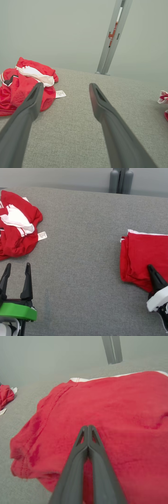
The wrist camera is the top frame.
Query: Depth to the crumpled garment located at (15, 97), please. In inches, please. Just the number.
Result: 7.5
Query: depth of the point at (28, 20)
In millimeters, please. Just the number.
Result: 603
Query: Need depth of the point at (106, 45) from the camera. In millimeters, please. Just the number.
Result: 723
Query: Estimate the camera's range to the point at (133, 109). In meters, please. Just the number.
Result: 0.317
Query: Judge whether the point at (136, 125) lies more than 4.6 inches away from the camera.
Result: Yep
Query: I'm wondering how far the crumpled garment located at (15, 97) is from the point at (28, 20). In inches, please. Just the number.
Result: 23.8
